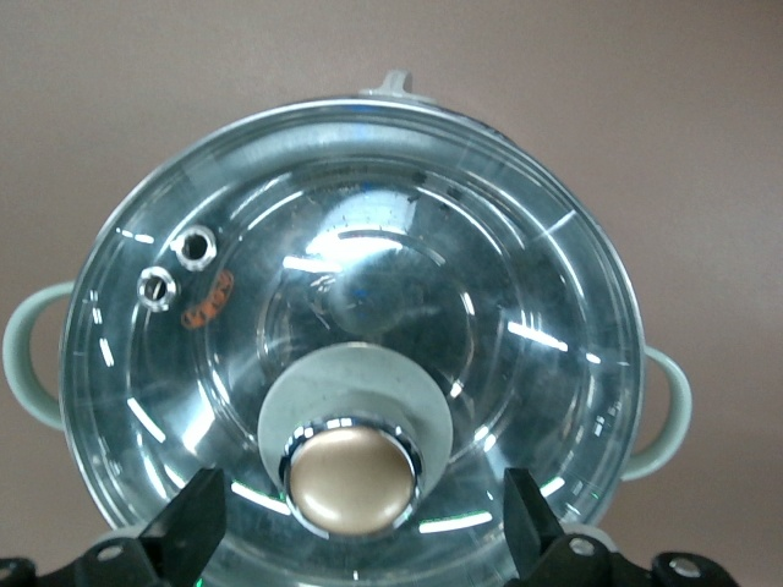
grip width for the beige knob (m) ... 0.037
